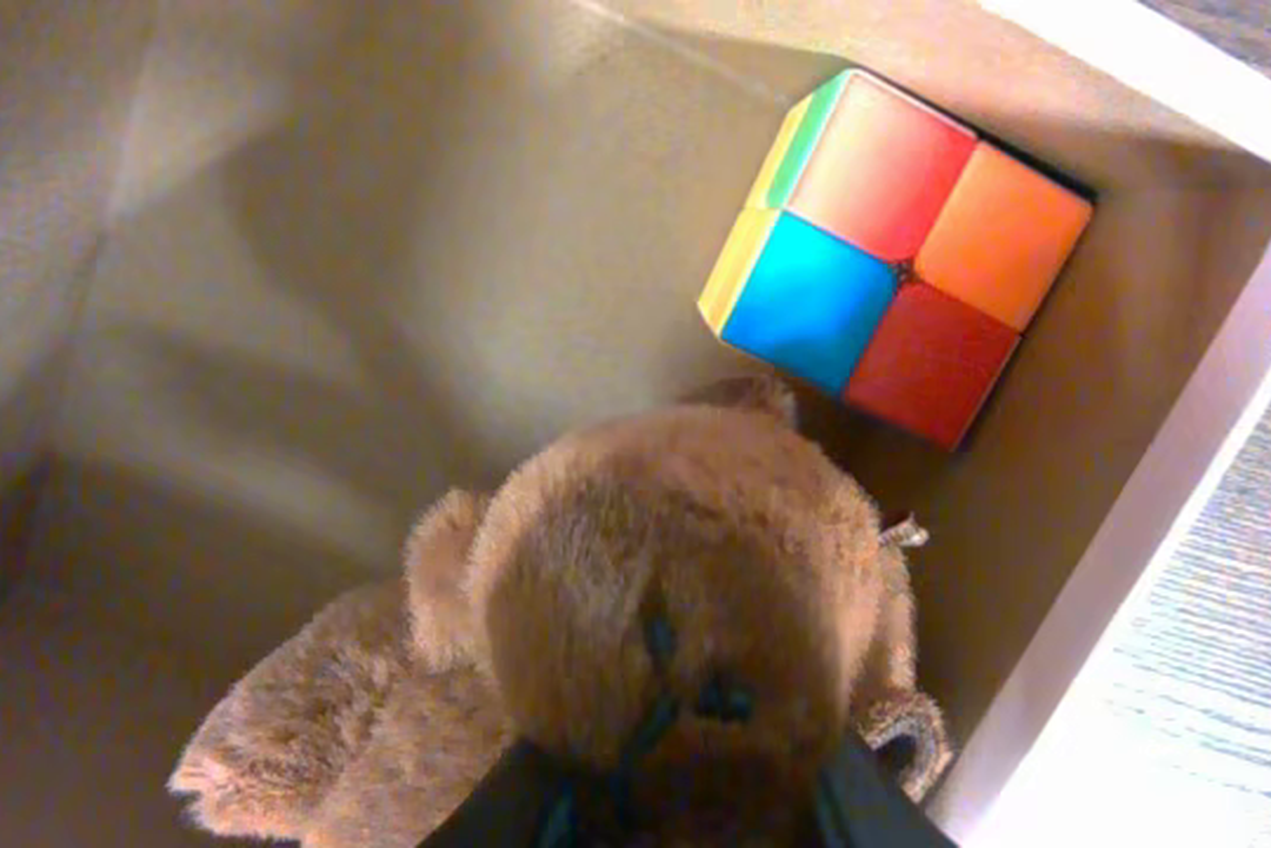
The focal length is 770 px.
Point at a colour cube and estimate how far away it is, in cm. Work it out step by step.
Position in the image: (904, 232)
Opposite edges: (826, 389), (959, 123)
Apparent size = √((959 − 826)² + (389 − 123)²) = 297 px
True size ≈ 4.9 cm
Distance = focal length × true size ÷ apparent size = 770 × 4.9 ÷ 297 = 12.7 cm
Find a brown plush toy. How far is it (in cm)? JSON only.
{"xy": [676, 573], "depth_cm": 7.6}
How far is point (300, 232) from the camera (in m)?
0.174
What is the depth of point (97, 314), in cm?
17.6
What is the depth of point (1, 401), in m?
0.161
